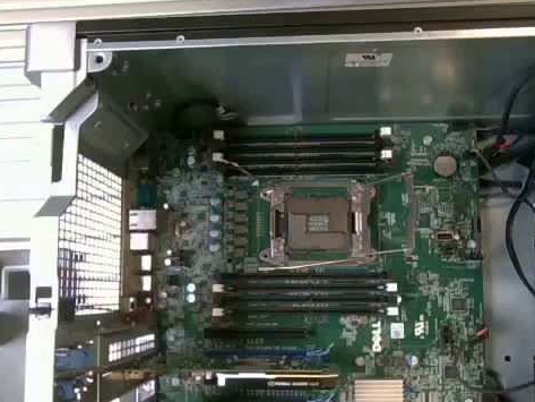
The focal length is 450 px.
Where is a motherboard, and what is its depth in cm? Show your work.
Location: (317, 290)
Edge pixels: (154, 308), (481, 296)
Span in pixels = sqrt((481 - 154)^2 + (308 - 296)^2) = 327 px
Real span ≈ 28.7 cm
Depth = focal length * real span / span in pixels = 450 * 28.7 / 327 = 39.5 cm
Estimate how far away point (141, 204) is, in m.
0.396
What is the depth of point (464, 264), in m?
0.382
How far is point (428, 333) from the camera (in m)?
0.380
